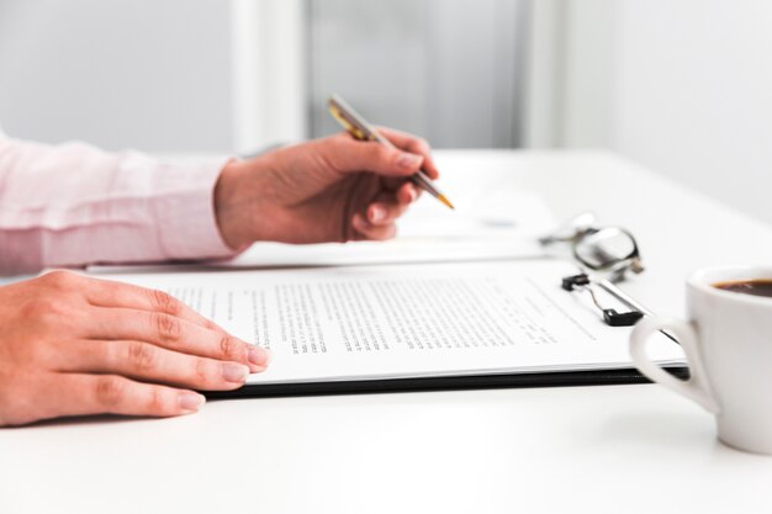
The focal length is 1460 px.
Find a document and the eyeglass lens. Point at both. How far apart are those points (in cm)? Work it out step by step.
Document: pixel (407, 319), depth: about 78.3 cm
Eyeglass lens: pixel (604, 248), depth: about 89.1 cm
Difference across the image: about 12.8 cm
Depth difference = 89.1 - 78.3 = 10.8 cm
Total distance = sqrt(difference across the image^2 + depth difference^2) = sqrt(12.8^2 + 10.8^2) = 16.7 cm
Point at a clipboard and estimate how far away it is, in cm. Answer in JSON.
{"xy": [447, 385], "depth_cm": 71.8}
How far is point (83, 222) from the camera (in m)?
0.96
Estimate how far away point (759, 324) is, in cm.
63.4
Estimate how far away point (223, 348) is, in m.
0.71
